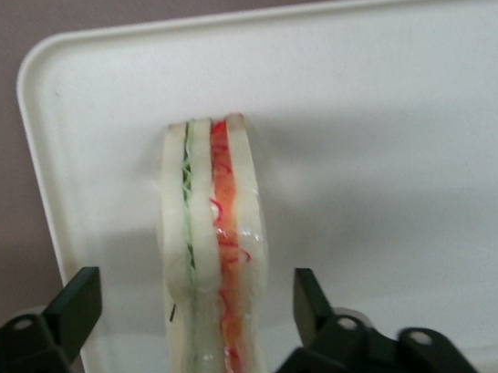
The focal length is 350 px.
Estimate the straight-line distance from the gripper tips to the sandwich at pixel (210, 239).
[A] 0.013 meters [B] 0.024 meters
B
